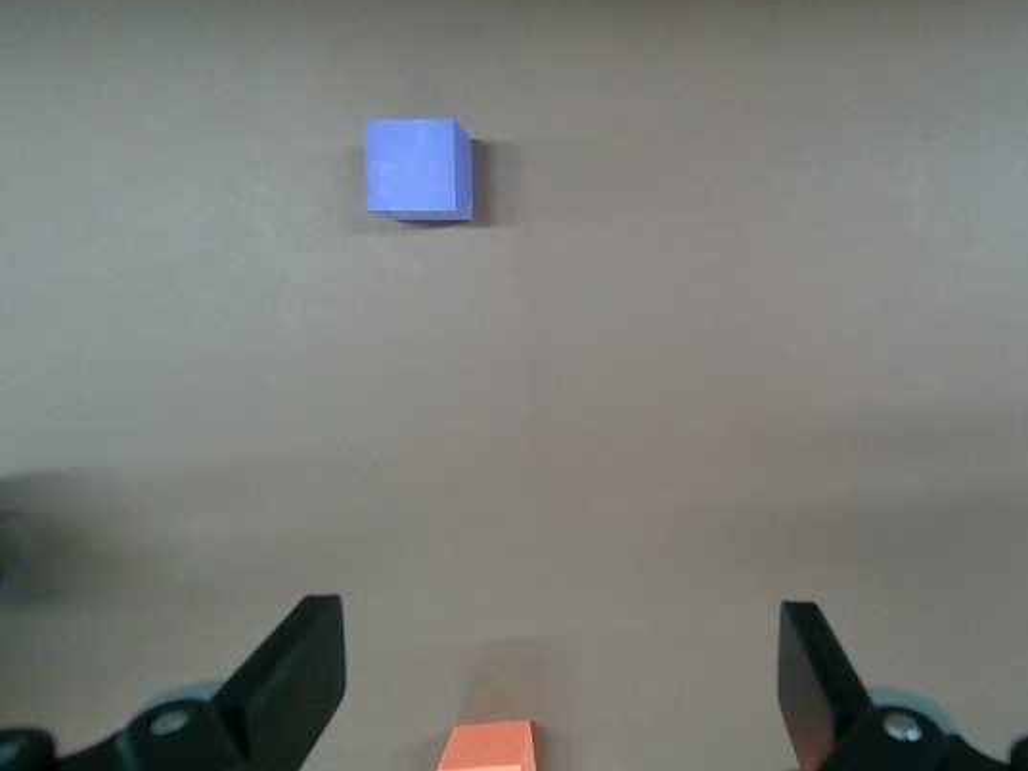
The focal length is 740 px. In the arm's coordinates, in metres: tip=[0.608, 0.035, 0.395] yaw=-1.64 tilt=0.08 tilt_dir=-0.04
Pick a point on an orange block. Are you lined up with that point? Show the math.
Orange block: at (489, 764)
Spot straight below the gripper: (599, 407)
Offset right in the image ≈ -0.083 m
Offset up in the image ≈ -0.249 m
Image right, in the arm's axes = (cos(yaw), sin(yaw)) = (cos(-1.64), sin(-1.64)) = (-0.069, -0.998)
Image up, in the arm's axes = (-sin(yaw), cos(yaw)) = (0.998, -0.069)
Move = offset right · image right + offset up · image up = -0.083 · (-0.069, -0.998) + (-0.249) · (0.998, -0.069) = (-0.243, 0.100) m
New position = tip + move = (0.608, 0.035) + (-0.243, 0.100) = (0.365, 0.135) m
Length of the move = √((-0.243)² + 0.100²) = 0.263 m
Lined up (within 0.02 m)? 0.263 ≥ 0.02, so no
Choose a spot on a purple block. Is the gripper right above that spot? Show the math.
Purple block: at (416, 171)
Spot straight below the gripper: (599, 407)
Offset right in the image ≈ -0.117 m
Offset up in the image ≈ 0.164 m
Image right, in the arm's axes = (cos(yaw), sin(yaw)) = (cos(-1.64), sin(-1.64)) = (-0.069, -0.998)
Image up, in the arm's axes = (-sin(yaw), cos(yaw)) = (0.998, -0.069)
Move = offset right · image right + offset up · image up = -0.117 · (-0.069, -0.998) + 0.164 · (0.998, -0.069) = (0.172, 0.105) m
New position = tip + move = (0.608, 0.035) + (0.172, 0.105) = (0.780, 0.140) m
Length of the move = √(0.172² + 0.105²) = 0.202 m
Lined up (within 0.02 m)? 0.202 ≥ 0.02, so no
